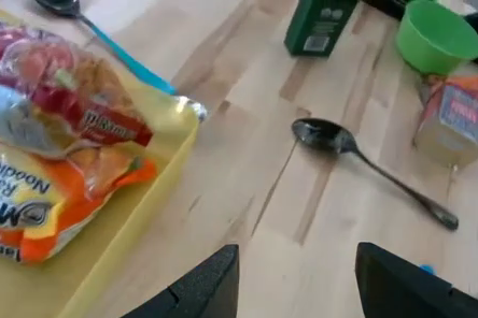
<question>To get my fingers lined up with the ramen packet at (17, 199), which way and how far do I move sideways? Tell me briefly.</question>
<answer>For the ramen packet at (17, 199): 16.1 centimetres left.</answer>
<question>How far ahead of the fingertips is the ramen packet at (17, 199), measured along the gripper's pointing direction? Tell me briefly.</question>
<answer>Approx. 9.7 centimetres.</answer>
